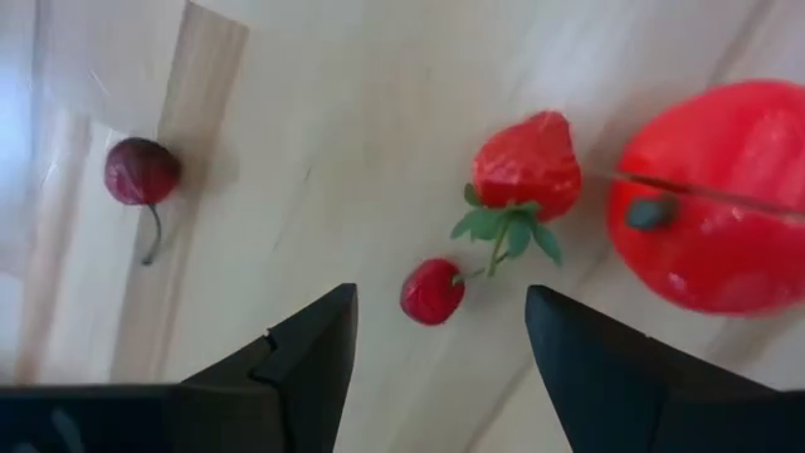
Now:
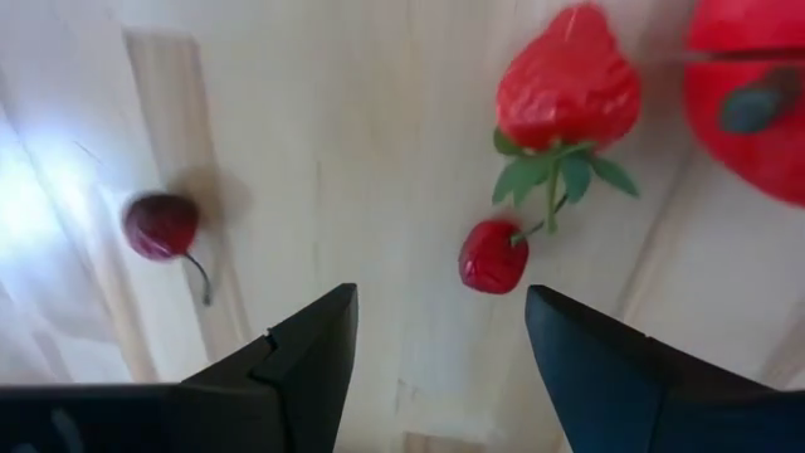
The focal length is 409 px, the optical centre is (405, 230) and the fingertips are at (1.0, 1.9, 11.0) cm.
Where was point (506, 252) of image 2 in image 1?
[446, 289]
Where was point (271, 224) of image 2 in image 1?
[246, 204]
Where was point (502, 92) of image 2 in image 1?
[482, 153]
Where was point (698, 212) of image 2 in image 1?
[601, 299]
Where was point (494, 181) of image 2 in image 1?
[455, 222]
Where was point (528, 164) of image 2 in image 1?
[487, 213]
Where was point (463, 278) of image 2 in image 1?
[403, 304]
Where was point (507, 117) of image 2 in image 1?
[481, 173]
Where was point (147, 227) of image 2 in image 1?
[132, 168]
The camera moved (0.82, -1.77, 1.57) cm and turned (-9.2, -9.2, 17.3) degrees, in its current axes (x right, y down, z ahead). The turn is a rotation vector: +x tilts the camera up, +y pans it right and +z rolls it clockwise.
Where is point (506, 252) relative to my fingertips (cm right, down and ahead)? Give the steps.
In image 1: (446, 289)
Lens distortion: small
Without the rotation = (446, 289) rotated by (9.2, 9.2, -17.3) degrees = (519, 199)
Parallax in y = 199 - 252 = -53 px
Pixels from centre = 199 - 230 = -31 px
Depth = (focal length * move down - pixels from centre * move ahead) / parallax = (409 * (-1.77) - (-31) * 1.57) / (-53) = (-723.93 - (-48.67)) / (-53) = -675.26 / (-53) = 12.7 cm
Right of the camera = (x - centre x) * depth / focal length = (506 - 405) * 12.7 / 409 = 3.1 cm
Down from the camera = (y - centre y) * depth / focal length = (252 - 230) * 12.7 / 409 = 0.7 cm
From the fingertips = (right, down, depth) - fingertips = (3.1, 0.7, 12.7) - (1.0, 1.9, 11.0) = (2.1, -1.2, 1.7) cm
Would closing now pinch that exact spot? no
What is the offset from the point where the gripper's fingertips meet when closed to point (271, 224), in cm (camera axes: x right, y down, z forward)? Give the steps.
In image 1: (246, 204)
Lens distortion: small
Without the rotation = (246, 204) rotated by (9.2, 9.2, -17.3) degrees = (305, 178)
Parallax in y = 178 - 224 = -46 px
Pixels from centre = 178 - 230 = -52 px
Depth = (focal length * move down - pixels from centre * move ahead) / parallax = (409 * (-1.77) - (-52) * 1.57) / (-46) = (-723.93 - (-81.64)) / (-46) = -642.29 / (-46) = 14.0 cm
Right of the camera = (x - centre x) * depth / focal length = (271 - 405) * 14.0 / 409 = -4.6 cm
Down from the camera = (y - centre y) * depth / focal length = (224 - 230) * 14.0 / 409 = -0.2 cm
From the fingertips = (right, down, depth) - fingertips = (-4.6, -0.2, 14.0) - (1.0, 1.9, 11.0) = (-5.6, -2.1, 3.0) cm
Would closing now pinch that exact spot? no
